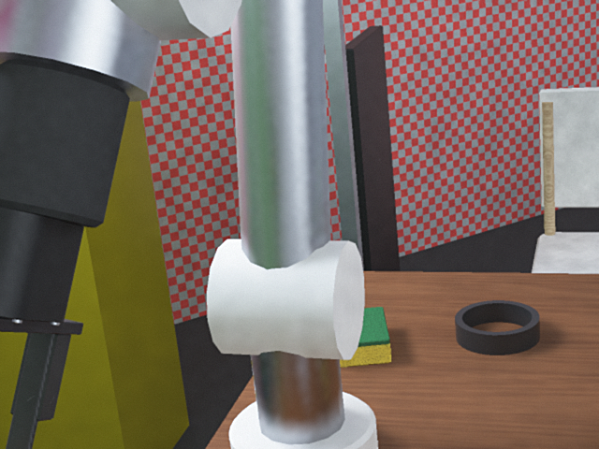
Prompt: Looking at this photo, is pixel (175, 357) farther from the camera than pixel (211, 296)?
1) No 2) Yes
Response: 2

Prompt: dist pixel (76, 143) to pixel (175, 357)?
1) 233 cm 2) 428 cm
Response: 1

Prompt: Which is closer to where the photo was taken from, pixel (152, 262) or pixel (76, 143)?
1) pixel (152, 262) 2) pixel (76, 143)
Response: 2

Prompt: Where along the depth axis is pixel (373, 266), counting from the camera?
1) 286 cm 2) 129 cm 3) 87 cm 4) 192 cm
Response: 1

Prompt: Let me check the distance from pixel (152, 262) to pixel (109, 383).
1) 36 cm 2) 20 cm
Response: 1

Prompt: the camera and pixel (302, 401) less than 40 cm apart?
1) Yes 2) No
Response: 2

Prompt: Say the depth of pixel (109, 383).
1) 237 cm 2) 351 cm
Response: 1

